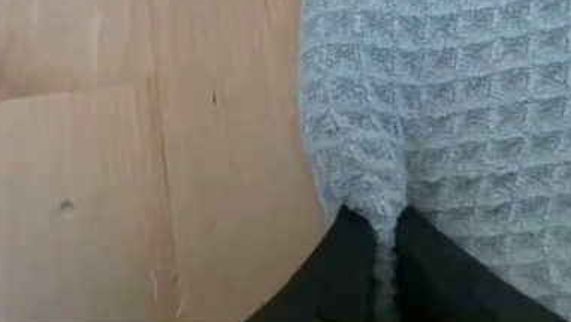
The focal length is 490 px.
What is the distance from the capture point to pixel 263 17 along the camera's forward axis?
108 millimetres

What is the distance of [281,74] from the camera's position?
107 mm

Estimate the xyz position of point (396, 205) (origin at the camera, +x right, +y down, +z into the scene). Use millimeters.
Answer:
(22, 9, 95)

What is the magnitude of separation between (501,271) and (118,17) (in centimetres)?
10.0

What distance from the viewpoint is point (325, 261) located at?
7.6 centimetres

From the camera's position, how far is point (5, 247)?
0.11 m

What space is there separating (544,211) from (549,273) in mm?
13

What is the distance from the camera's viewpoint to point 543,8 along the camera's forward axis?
9.8cm

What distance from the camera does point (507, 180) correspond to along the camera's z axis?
98mm

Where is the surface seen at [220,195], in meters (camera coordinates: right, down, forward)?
(-0.014, 0.007, 0.106)

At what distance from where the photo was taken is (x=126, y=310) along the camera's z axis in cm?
10.6

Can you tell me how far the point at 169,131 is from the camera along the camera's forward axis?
108 mm

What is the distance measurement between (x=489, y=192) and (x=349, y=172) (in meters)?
0.03

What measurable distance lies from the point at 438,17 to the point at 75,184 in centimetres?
8.6

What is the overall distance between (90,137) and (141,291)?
0.115 ft

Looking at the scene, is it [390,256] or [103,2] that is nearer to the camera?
[390,256]

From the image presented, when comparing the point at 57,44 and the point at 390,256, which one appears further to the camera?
the point at 57,44

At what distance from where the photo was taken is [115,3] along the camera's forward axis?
0.11 m

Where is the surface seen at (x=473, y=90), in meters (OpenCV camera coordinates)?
(0.040, -0.015, 0.100)
